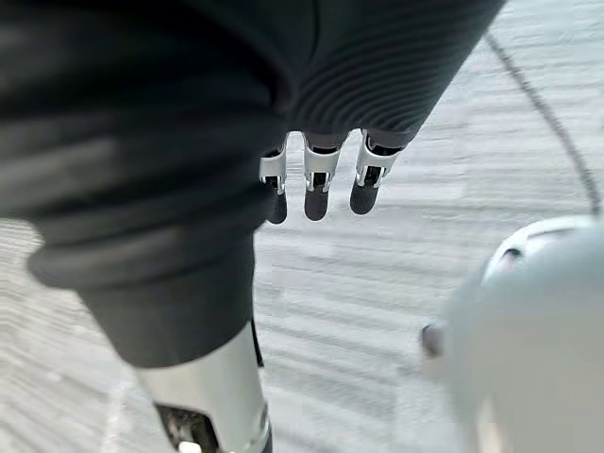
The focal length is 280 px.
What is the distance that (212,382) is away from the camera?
0.063 meters

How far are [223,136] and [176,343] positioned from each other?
0.138 feet

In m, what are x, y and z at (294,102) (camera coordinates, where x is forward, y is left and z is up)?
(0.074, 0.000, 0.035)

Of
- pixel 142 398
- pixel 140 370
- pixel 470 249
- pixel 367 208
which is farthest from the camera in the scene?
pixel 142 398

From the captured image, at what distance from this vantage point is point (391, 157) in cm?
14.4

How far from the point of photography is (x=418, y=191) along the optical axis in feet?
1.856

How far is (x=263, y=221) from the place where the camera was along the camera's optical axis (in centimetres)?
6.7

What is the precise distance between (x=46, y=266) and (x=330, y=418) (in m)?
0.607

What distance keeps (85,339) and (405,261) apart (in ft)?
3.086

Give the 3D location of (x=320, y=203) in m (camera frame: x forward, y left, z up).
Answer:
(0.189, -0.017, 0.023)

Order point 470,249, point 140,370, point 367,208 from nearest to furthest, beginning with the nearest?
point 140,370
point 367,208
point 470,249

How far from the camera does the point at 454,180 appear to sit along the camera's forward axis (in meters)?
0.544

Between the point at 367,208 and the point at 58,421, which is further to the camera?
the point at 58,421

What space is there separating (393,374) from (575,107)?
568mm

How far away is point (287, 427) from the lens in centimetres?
57.2

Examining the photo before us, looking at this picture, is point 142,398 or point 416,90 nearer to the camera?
point 416,90

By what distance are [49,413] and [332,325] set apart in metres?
0.954

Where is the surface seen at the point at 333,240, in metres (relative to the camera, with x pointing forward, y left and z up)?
(0.616, -0.084, -0.004)

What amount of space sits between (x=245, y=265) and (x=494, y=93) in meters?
0.681

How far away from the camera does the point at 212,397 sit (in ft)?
0.209

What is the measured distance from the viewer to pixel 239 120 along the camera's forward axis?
0.177 ft

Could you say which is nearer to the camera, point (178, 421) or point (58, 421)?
point (178, 421)

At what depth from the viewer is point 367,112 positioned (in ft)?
0.288
